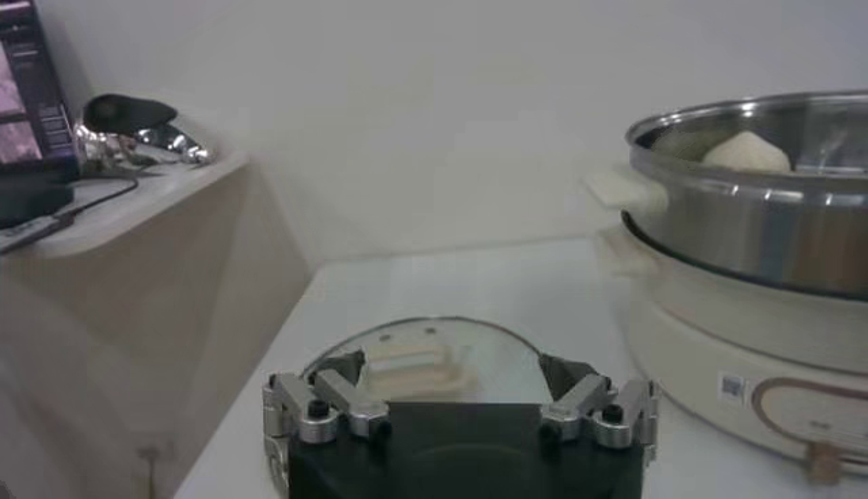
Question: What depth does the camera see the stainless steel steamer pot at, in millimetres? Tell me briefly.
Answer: Close to 259mm.

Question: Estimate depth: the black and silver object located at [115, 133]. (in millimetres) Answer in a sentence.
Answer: That's 625mm.

